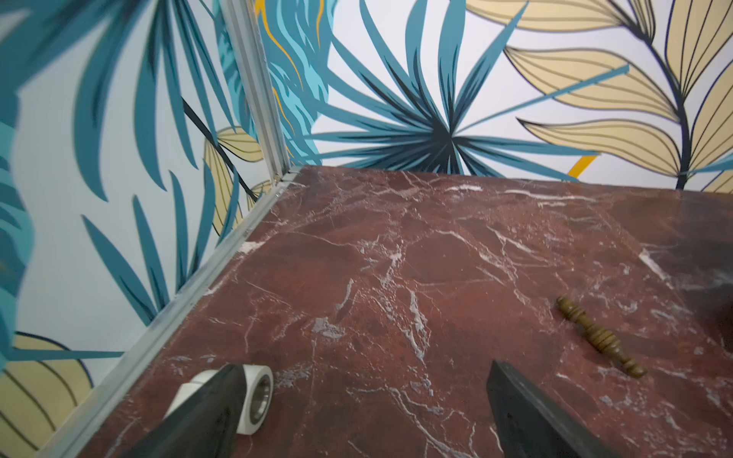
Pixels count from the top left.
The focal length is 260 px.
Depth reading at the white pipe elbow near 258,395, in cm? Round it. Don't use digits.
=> Eighteen centimetres
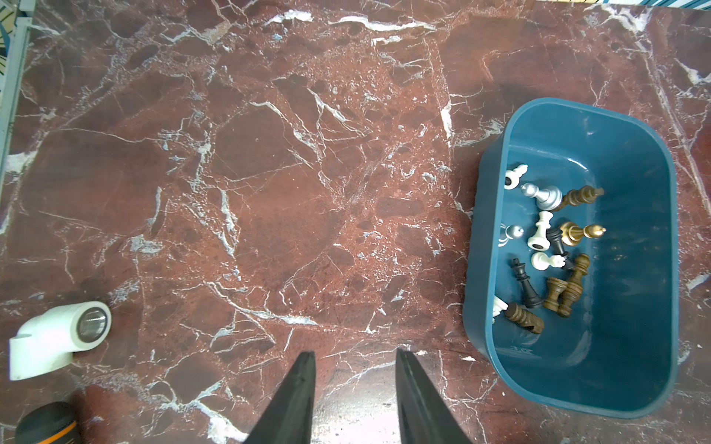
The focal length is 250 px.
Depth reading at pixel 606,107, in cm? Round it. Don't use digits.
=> Thirty-one centimetres
